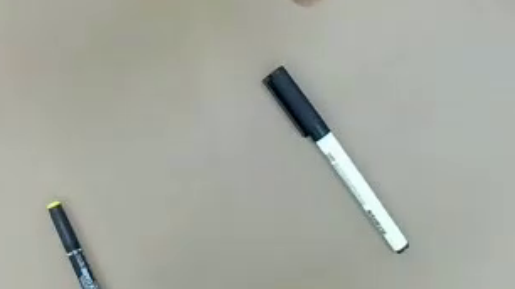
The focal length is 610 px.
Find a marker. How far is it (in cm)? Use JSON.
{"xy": [280, 83], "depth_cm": 36.1}
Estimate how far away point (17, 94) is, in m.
0.376
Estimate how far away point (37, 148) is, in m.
0.378
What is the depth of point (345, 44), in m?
0.369
